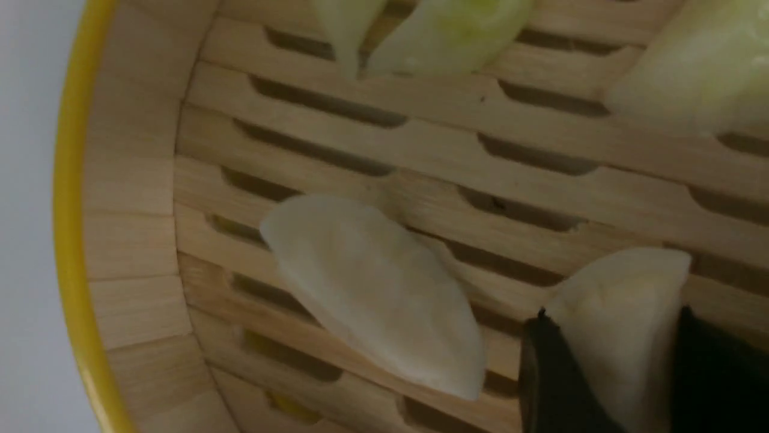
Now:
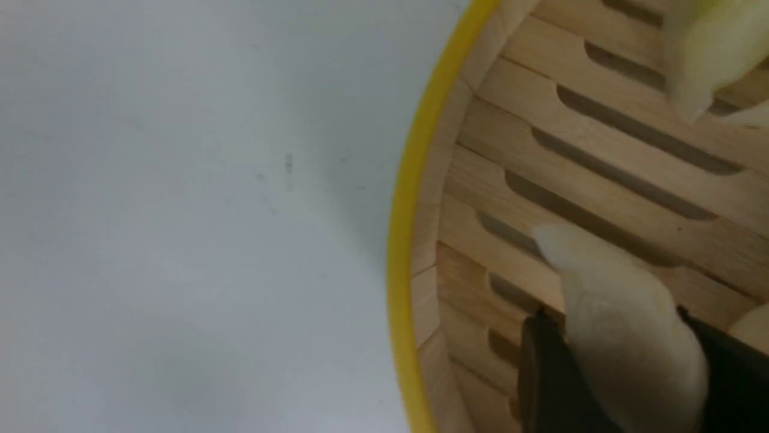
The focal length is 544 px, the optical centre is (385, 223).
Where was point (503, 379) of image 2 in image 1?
[262, 375]
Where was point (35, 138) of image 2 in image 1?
out of view
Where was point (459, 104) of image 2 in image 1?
[180, 119]
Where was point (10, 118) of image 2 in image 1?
out of view
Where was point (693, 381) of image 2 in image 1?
on the gripper
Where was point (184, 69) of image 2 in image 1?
out of view
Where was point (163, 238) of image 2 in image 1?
out of view
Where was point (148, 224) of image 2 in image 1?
out of view
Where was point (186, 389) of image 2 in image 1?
out of view
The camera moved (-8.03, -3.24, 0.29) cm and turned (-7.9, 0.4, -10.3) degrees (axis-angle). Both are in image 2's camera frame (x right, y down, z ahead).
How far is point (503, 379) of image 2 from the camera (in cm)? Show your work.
Same point in image 1: (262, 375)
Lens distortion: small
With the camera's turn undone = (262, 375) rotated by (7.9, -0.4, 10.3) degrees = (243, 273)
Parallax in x = 243 - 503 = -260 px
Pixels from centre = 243 - 385 = -142 px
Depth = (focal length × move right - pixels from centre × move ahead) / parallax = (544 × (-8.03) - (-142) × 0.29) / (-260) = (-4368.32 - (-41.18)) / (-260) = -4327.14 / (-260) = 16.6 cm
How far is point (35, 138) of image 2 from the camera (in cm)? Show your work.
Same point in image 1: out of view, so can't triangulate
Estimated depth ≈ 22.2 cm
